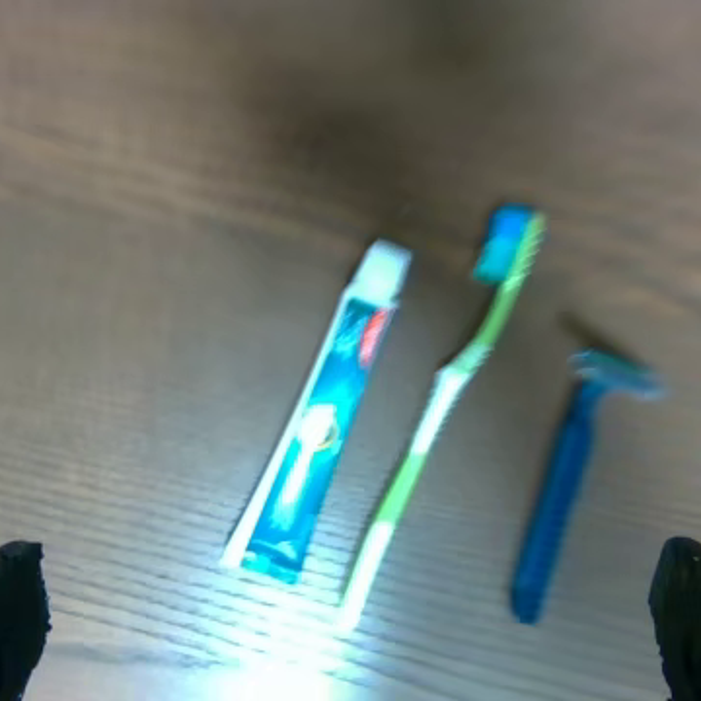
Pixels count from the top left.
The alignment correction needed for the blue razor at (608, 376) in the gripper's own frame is 5 in right and 2 in down.
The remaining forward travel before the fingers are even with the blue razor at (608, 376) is 6 in.
